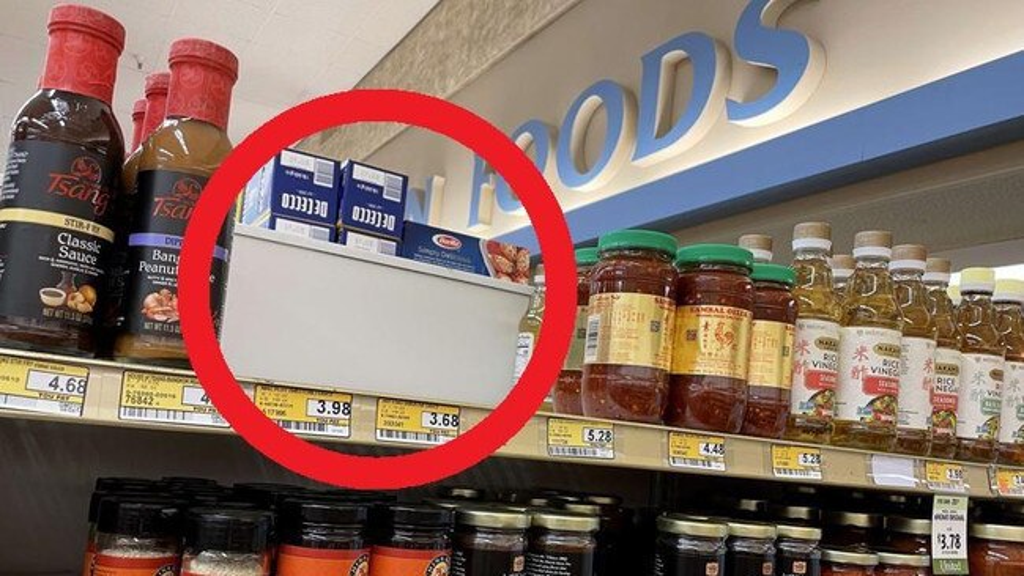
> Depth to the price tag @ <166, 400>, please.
85.6 centimeters.
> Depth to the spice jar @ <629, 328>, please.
107.8 centimeters.
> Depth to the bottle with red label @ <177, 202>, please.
90.2 centimeters.
